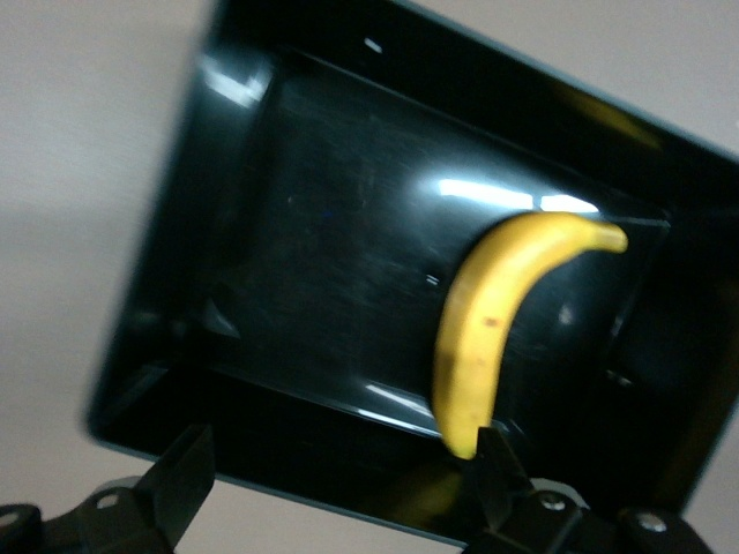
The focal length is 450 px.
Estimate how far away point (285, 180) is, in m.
0.296
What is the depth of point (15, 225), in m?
0.287
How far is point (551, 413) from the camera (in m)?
0.342
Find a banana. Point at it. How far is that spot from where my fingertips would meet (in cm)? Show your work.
Where the fingertips would meet: at (345, 451), depth ≈ 16.4 cm
Banana: at (522, 248), depth ≈ 28.2 cm
Forward = object depth - fingertip depth = 28.2 - 16.4 = 11.8 cm
Right of the fingertips ≈ 10.5 cm
Down from the fingertips ≈ -8.3 cm
Distance = sqrt(forward^2 + right^2 + down^2) = sqrt(11.8^2 + 10.5^2 + (-8.3)^2) = 17.8 cm
